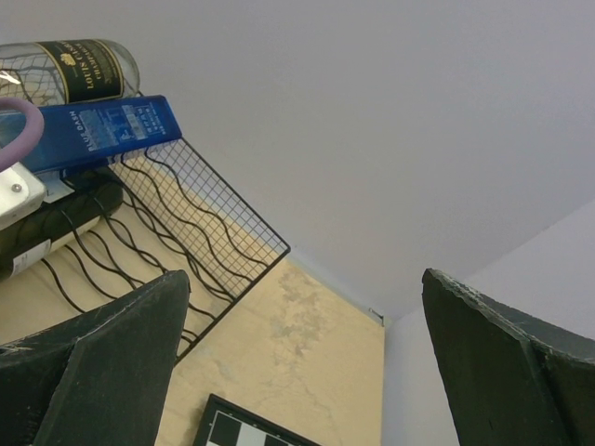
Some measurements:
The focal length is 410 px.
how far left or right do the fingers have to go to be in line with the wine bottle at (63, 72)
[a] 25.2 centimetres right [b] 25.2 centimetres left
b
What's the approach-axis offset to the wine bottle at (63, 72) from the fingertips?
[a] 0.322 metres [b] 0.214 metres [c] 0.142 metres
a
